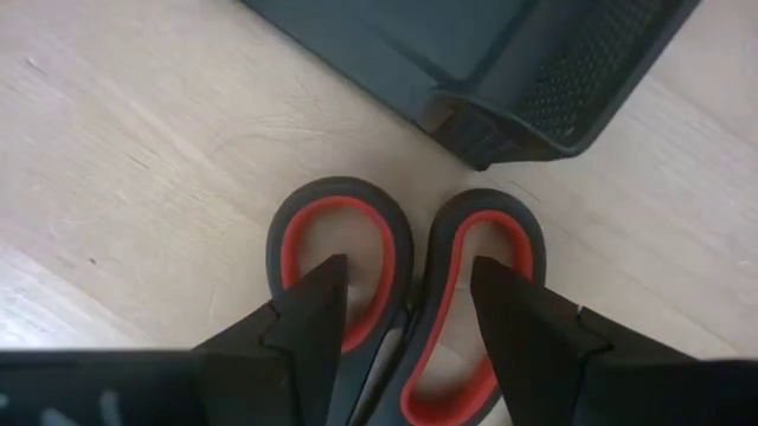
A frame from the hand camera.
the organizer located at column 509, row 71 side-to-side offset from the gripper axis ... right: 0.8 inches
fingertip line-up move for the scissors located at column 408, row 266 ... left: 0.1 inches and up: 0.5 inches
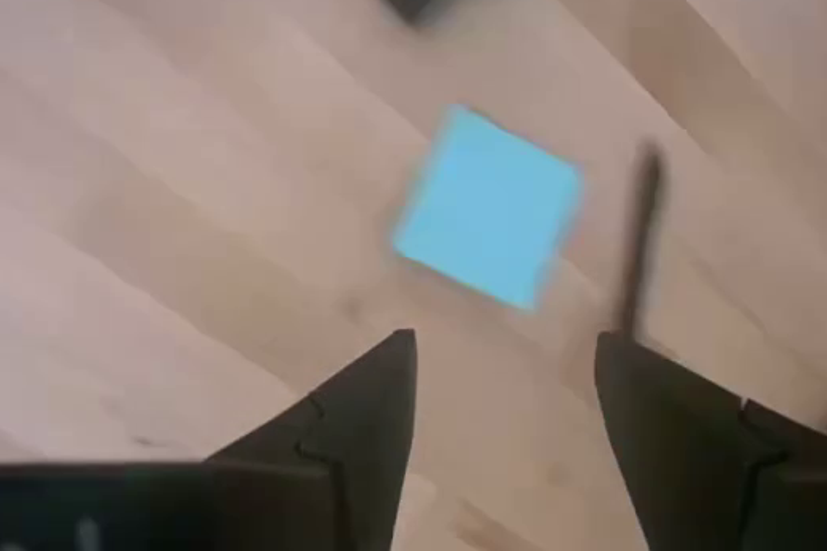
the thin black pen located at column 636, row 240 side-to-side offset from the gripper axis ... right: 3.4 inches
